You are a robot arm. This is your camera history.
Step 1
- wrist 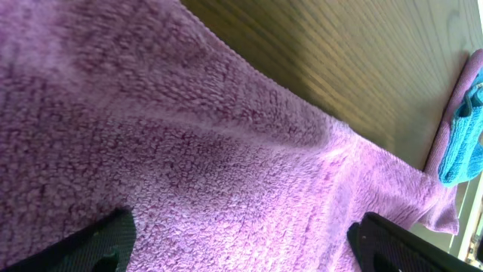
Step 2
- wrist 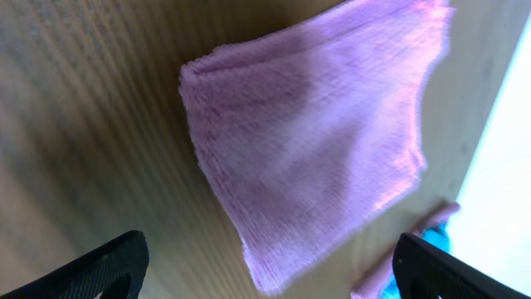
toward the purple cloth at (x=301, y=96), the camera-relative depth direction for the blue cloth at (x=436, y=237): closer
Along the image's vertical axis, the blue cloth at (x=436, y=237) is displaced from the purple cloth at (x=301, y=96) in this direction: down.
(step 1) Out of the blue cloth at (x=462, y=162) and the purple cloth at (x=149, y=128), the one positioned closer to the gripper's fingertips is the purple cloth.
